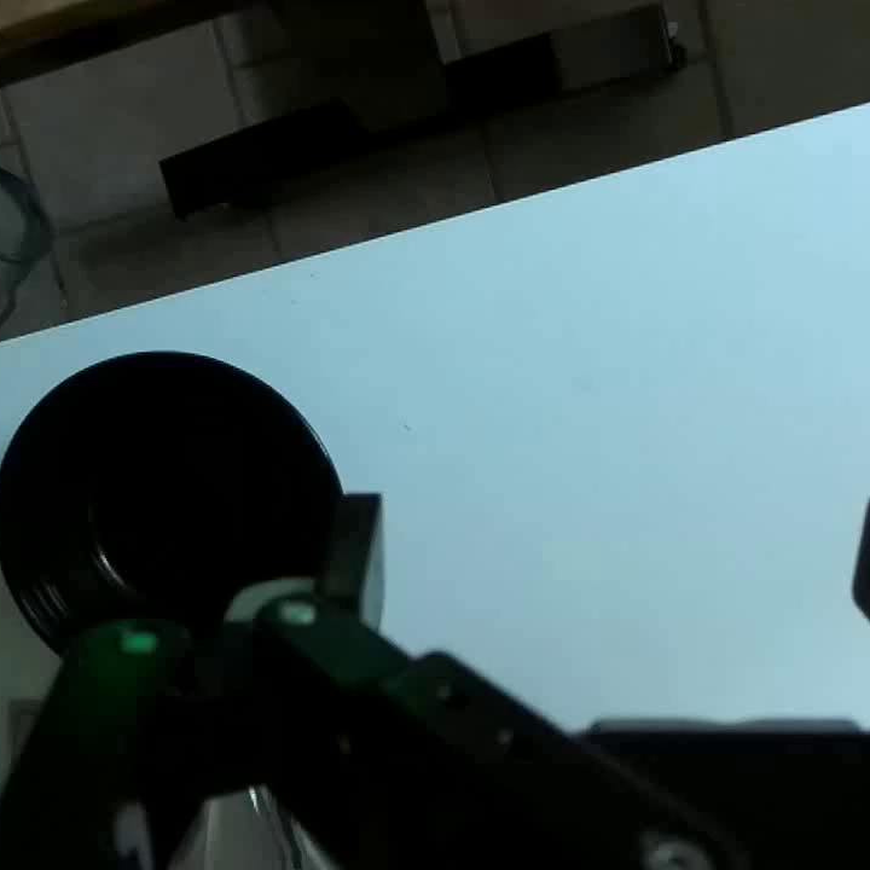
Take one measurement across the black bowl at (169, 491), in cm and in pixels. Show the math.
True size ≈ 17.2 cm
Opposite edges: (8, 582), (299, 414)
Size in the image = √((299 - 8)² + (582 - 414)²) = 336 px
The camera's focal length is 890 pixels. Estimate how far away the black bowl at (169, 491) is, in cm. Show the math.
Depth = focal length · true size / size in the image = 890 · 17.2 / 336 = 45.6 cm
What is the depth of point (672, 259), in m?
0.467
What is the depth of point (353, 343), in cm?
48.4
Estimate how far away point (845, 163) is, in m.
0.455
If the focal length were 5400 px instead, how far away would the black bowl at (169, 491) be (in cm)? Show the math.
Depth = focal length · true size / size in the image = 5400 · 17.2 / 336 = 276.4 cm
